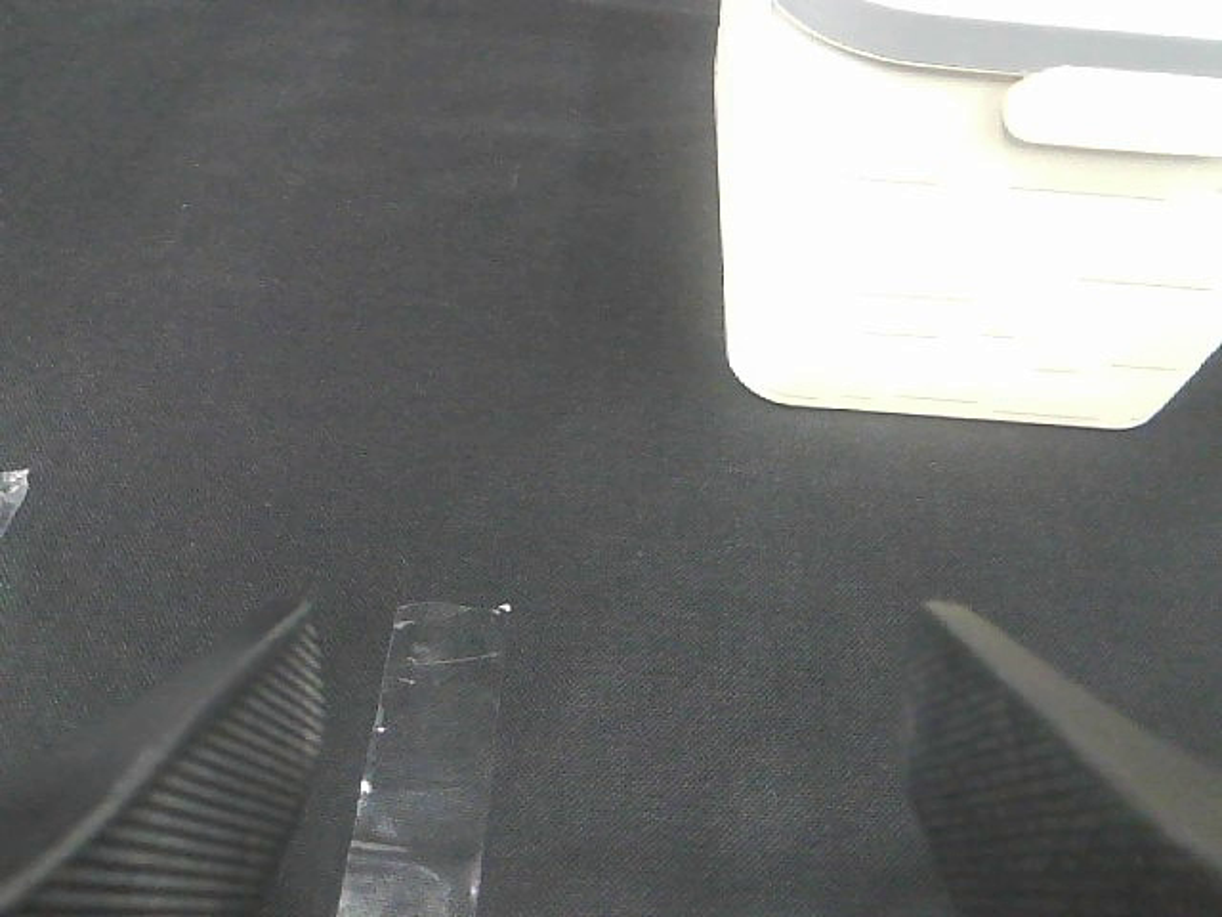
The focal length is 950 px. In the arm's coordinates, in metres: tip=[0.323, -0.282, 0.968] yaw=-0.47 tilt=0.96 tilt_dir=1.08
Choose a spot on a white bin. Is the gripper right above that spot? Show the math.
White bin: pixel (955, 230)
Going straight down, the gripper lands: below the image
Error right in the image ≈ 0.145 m
Error up in the image ≈ 0.233 m
Image right, in the arm's axes = (cos(yaw), sin(yaw)) = (cos(-0.47), sin(-0.47)) = (0.892, -0.453)
Image up, in the arm's axes = (-sin(yaw), cos(yaw)) = (0.453, 0.892)
Move = error right * image right + error up * image up = 0.145 * (0.892, -0.453) + 0.233 * (0.453, 0.892) = (0.235, 0.142) m
Target = tip + move = (0.323, -0.282) + (0.235, 0.142) = (0.558, -0.140) m
Length of the move = sqrt(0.235^2 + 0.142^2) = 0.275 m
Lined up (within 0.02 m)? 0.275 >= 0.02, so no
